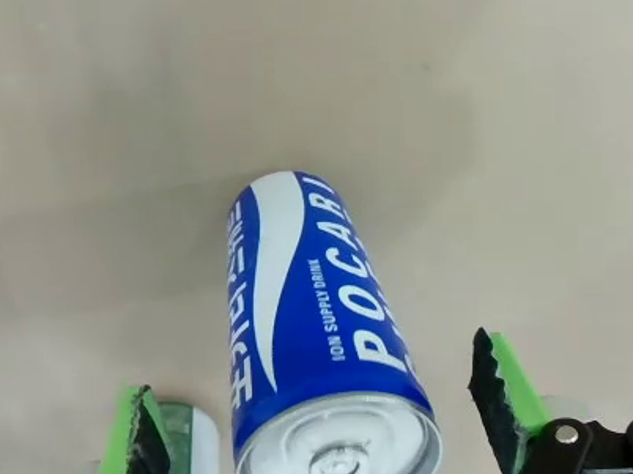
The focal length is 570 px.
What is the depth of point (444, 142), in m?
0.236
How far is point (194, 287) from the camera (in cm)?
25.7
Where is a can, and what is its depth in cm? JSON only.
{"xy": [334, 432], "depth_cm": 12.3}
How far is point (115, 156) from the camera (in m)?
0.226
